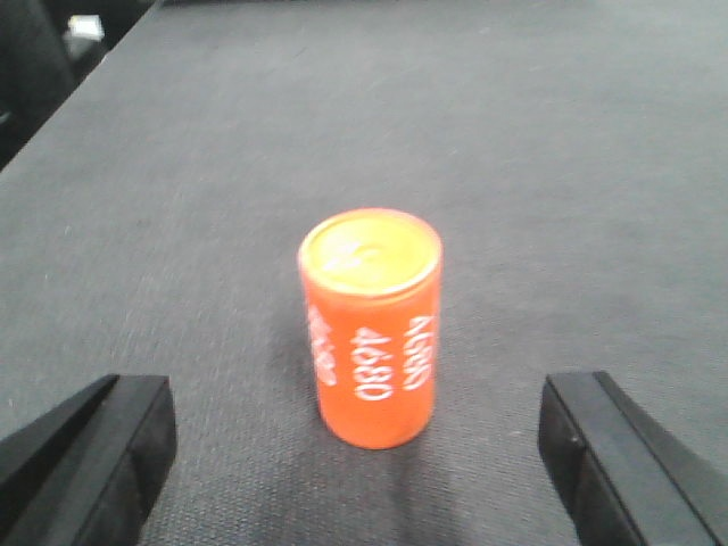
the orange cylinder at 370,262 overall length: 9.0 centimeters
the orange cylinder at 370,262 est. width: 4.4 centimeters
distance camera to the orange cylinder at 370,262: 17.7 centimeters
